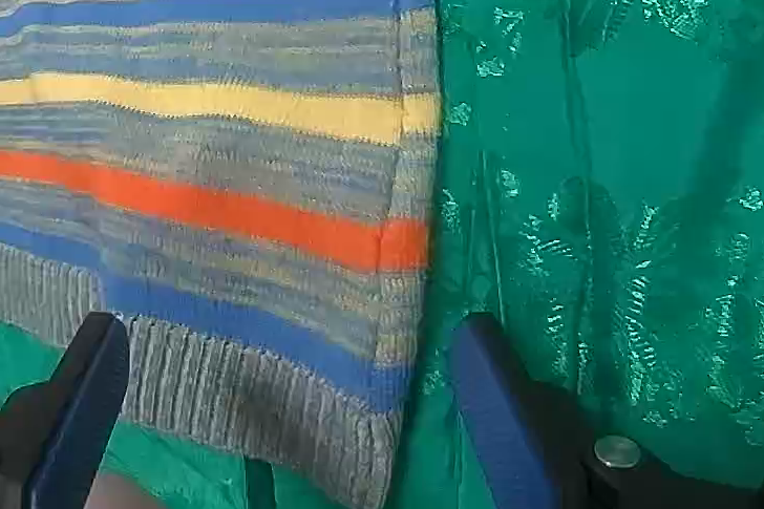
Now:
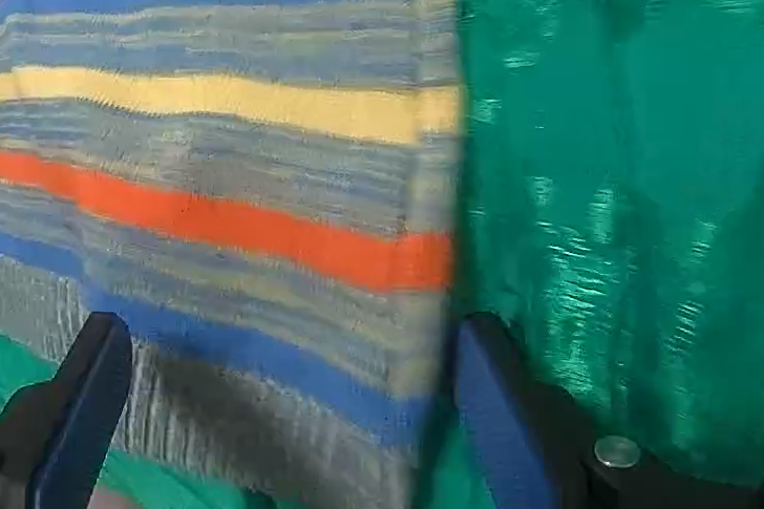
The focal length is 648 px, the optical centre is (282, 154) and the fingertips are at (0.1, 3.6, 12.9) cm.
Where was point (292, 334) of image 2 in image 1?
[290, 312]
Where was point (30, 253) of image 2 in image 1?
[46, 246]
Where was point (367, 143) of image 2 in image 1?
[358, 142]
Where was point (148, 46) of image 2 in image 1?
[161, 57]
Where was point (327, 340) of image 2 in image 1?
[321, 316]
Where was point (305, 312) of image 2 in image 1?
[302, 292]
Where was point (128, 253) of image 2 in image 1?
[144, 241]
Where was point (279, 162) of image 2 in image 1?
[281, 159]
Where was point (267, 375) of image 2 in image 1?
[266, 348]
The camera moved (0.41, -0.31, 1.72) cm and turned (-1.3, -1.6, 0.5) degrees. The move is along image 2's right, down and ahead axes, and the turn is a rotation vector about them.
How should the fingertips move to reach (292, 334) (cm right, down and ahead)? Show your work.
Same point in image 1: (290, 312)
Lens distortion: small
Without the rotation = (290, 312) rotated by (1.3, 1.6, -0.5) degrees = (309, 296)
Disparity in y = 296 - 334 = -38 px
Pixels from centre = 296 - 154 = 142 px
Depth = (focal length · move down - pixels from centre · move ahead) / disparity = (648 · (-0.31) - 142 · 1.72) / (-38) = (-200.88 - 244.24) / (-38) = -445.12 / (-38) = 11.7 cm
Right of the camera ≈ 0.2 cm
Down from the camera ≈ 3.4 cm
Offset = (right, down, depth) - fingertips = (0.2, 3.4, 11.7) - (0.1, 3.6, 12.9) = (0.1, -0.2, -1.2) cm
Between the fingers? yes
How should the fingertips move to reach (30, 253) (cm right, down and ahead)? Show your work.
Same point in image 1: (46, 246)
Lens distortion: significant, but it mostly cancels in the depth
Without the rotation = (46, 246) rotated by (1.3, 1.6, -0.5) degrees = (68, 232)
Disparity in x = 68 - 30 = 38 px
Pixels from centre = 68 - 282 = -214 px
Depth = (focal length · move right - pixels from centre · move ahead) / disparity = (648 · 0.41 - (-214) · 1.72) / 38 = (265.68 - (-368.08)) / 38 = 633.76 / 38 = 16.7 cm
Right of the camera ≈ -6.9 cm
Down from the camera ≈ 2.7 cm
Offset = (right, down, depth) - fingertips = (-6.9, 2.7, 16.7) - (0.1, 3.6, 12.9) = (-7.0, -0.9, 3.8) cm
Between the fingers? no
